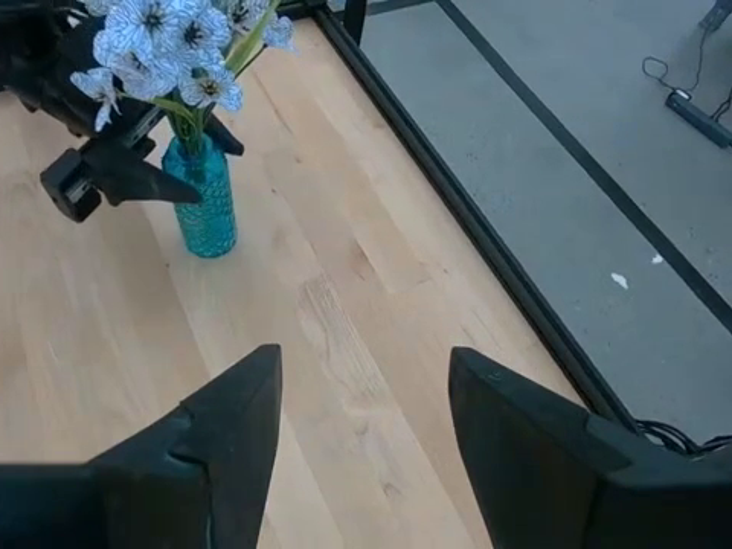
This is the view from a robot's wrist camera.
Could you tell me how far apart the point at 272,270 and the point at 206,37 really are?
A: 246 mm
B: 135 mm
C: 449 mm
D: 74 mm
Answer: A: 246 mm
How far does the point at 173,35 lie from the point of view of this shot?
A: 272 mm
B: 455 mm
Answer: A: 272 mm
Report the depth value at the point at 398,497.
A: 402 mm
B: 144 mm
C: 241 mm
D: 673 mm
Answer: A: 402 mm
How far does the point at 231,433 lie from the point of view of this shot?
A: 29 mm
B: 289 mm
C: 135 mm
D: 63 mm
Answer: D: 63 mm
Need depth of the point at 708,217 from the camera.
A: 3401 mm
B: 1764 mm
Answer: B: 1764 mm
